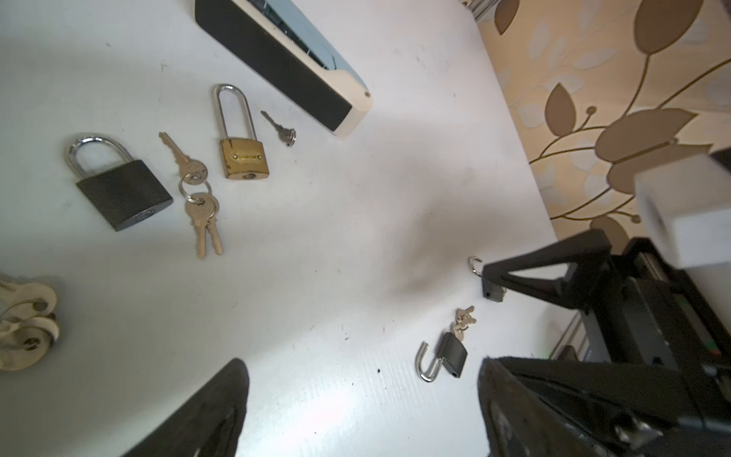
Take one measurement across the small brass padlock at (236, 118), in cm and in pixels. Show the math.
Physical size ~ 8.0 cm
Edge pixels: (230, 84), (248, 179)
Apparent size = sqrt((248 - 230)**2 + (179 - 84)**2) = 97 px
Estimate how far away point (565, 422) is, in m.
0.138
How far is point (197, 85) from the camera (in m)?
0.193
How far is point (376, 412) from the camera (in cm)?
20.9
